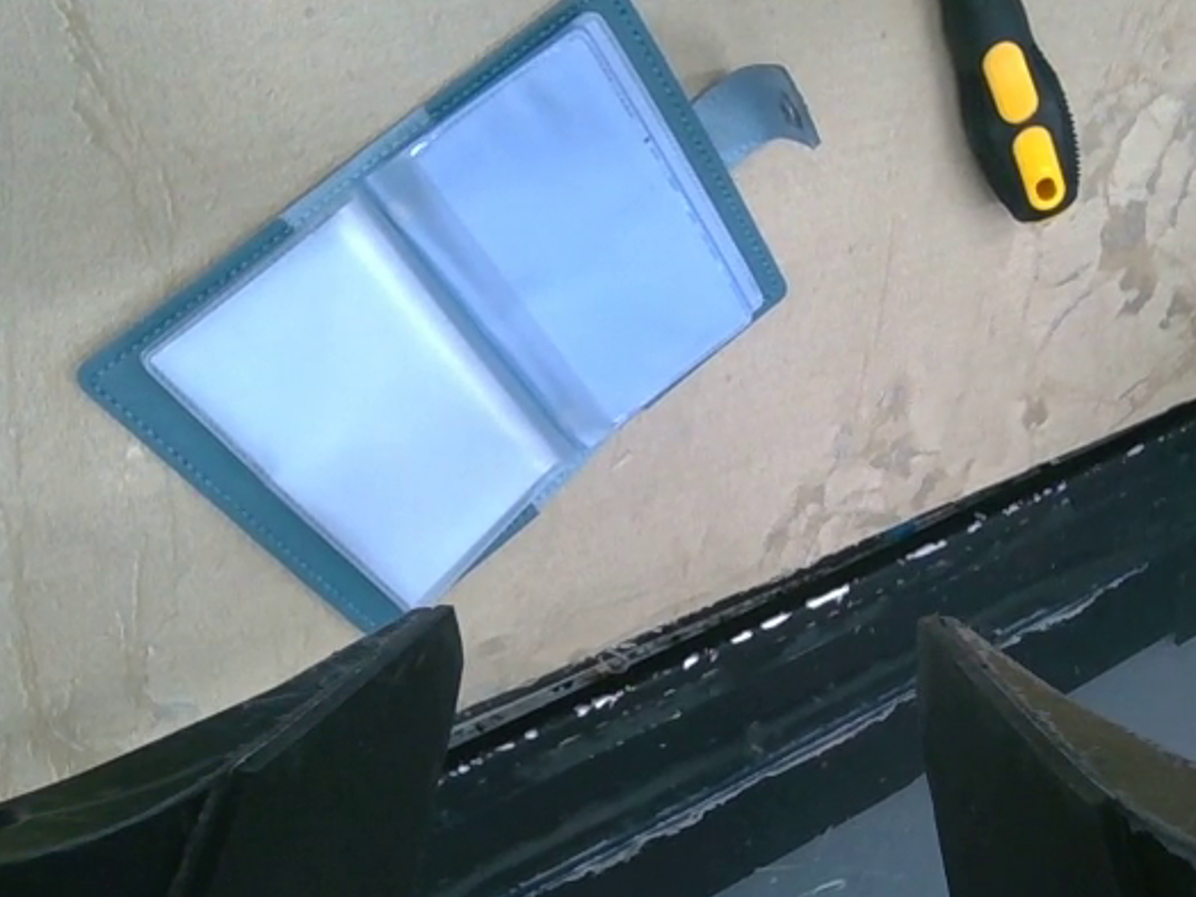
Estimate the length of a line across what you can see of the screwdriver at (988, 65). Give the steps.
Actual size ≈ 2.4 cm
Edges: (957, 73), (1039, 52)
Size in the image = √((1039 − 957)² + (73 − 52)²) = 85 px
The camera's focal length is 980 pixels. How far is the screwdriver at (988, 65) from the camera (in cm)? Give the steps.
Distance from the camera = focal length × actual size ÷ size in the image = 980 × 2.4 ÷ 85 = 27.7 cm
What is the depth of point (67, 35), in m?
0.197
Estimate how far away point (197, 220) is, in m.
0.220
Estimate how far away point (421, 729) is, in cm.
12.7
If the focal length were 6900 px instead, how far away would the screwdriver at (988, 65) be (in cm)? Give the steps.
Distance from the camera = focal length × actual size ÷ size in the image = 6900 × 2.4 ÷ 85 = 194.8 cm
